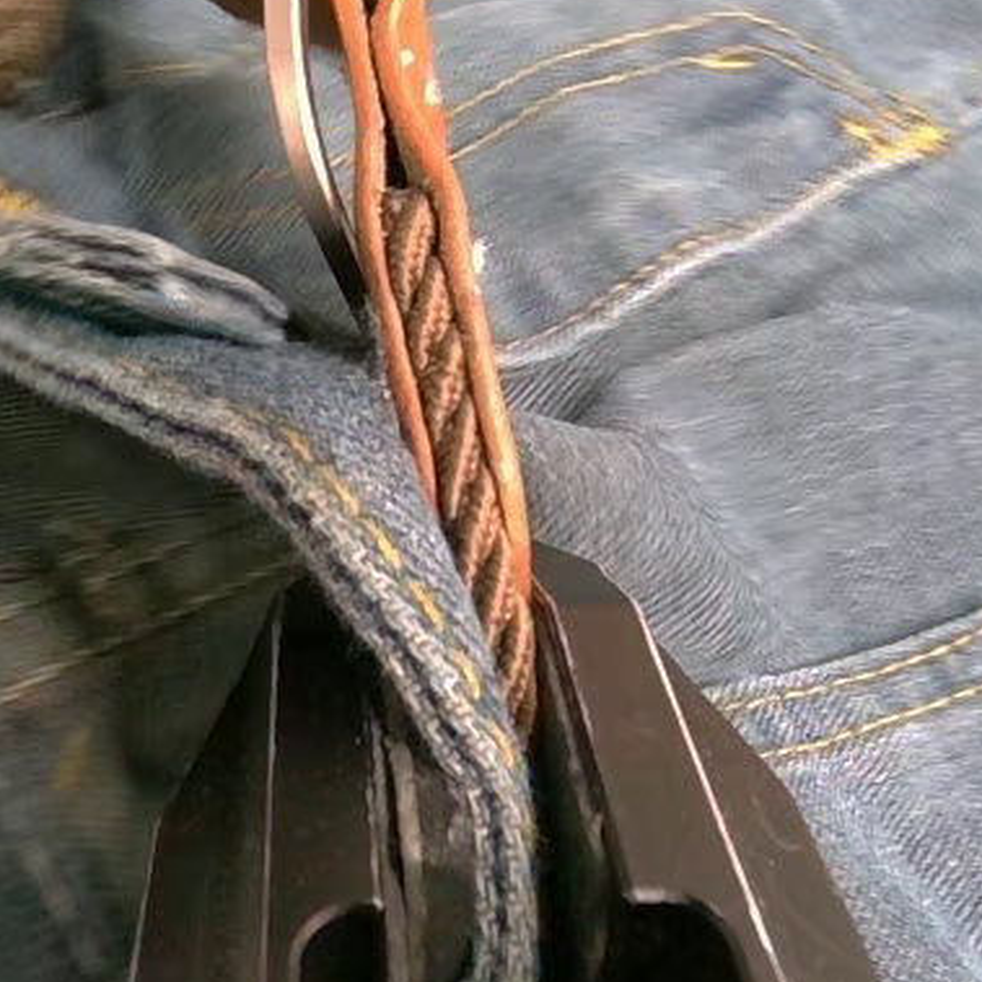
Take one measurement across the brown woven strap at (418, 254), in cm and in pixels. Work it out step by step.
Actual size ~ 5.0 cm
Edge pixels: (372, 11), (500, 675)
Size in pixels = sqrt((500 - 372)**2 + (675 - 11)**2) = 676 px
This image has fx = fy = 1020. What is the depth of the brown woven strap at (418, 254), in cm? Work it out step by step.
Depth = focal length * actual size / size in pixels = 1020 * 5.0 / 676 = 7.5 cm
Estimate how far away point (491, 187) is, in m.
0.133
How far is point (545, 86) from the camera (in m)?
0.144
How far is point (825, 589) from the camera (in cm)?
11.1
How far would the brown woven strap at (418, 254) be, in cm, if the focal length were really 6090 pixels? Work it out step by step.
Depth = focal length * actual size / size in pixels = 6090 * 5.0 / 676 = 45.0 cm
